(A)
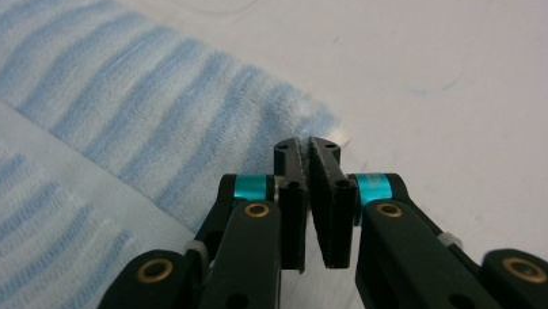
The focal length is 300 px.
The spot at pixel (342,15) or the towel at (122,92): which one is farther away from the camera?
The spot at pixel (342,15) is further away.
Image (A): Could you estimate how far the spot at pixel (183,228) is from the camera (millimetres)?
The spot at pixel (183,228) sits about 95 mm away.
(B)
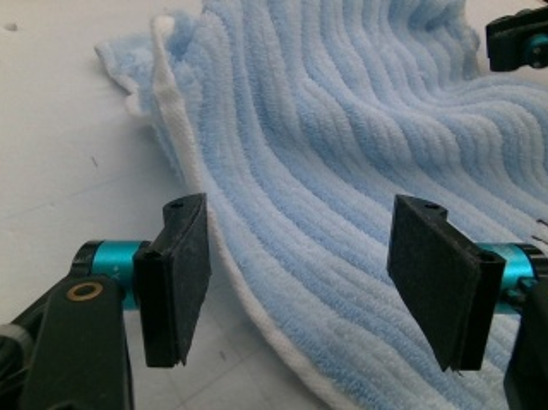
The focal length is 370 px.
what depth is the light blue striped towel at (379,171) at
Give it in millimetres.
165 mm or so.
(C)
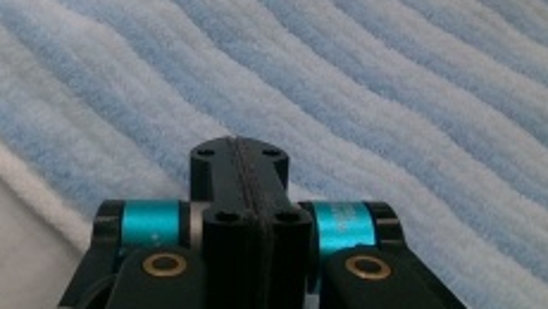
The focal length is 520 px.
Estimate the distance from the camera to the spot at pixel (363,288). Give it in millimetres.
The spot at pixel (363,288) sits about 70 mm away.
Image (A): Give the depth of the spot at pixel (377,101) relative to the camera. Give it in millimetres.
The depth is 161 mm.
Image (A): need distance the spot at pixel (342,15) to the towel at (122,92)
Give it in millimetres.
Just about 147 mm.
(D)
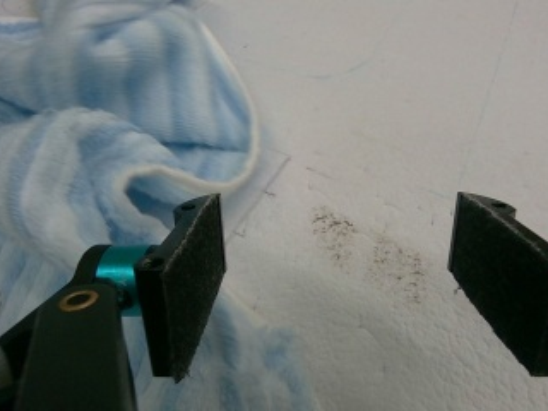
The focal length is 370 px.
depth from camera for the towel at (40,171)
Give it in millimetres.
Roughly 135 mm from the viewpoint.
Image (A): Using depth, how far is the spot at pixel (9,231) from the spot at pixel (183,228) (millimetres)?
Roughly 51 mm in a straight line.
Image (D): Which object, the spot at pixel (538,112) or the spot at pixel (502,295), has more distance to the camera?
Looks like the spot at pixel (538,112).
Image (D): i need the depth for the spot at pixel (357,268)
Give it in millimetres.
I'd estimate 140 mm.
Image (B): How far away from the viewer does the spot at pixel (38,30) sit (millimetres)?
Its depth is about 187 mm.
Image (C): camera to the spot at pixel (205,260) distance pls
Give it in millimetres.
76 mm, roughly.
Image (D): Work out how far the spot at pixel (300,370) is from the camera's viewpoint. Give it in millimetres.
It's roughly 120 mm from the lens.
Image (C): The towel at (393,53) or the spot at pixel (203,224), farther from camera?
My answer is the towel at (393,53).
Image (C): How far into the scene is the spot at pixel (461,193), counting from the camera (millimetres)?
Roughly 136 mm from the viewpoint.
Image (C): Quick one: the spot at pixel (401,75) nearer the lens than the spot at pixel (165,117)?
no
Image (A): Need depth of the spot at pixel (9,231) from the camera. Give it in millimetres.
88 mm, roughly.
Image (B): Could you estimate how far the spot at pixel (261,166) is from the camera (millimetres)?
Roughly 146 mm from the viewpoint.
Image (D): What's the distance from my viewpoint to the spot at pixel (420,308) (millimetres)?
129 mm.
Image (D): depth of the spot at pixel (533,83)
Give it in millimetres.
Estimated at 202 mm.
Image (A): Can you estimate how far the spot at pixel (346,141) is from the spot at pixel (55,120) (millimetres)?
Best guess: 125 mm.
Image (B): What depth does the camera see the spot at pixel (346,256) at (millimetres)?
It's about 125 mm away.
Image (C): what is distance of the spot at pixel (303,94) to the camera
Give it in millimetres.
The camera is 140 mm from the spot at pixel (303,94).
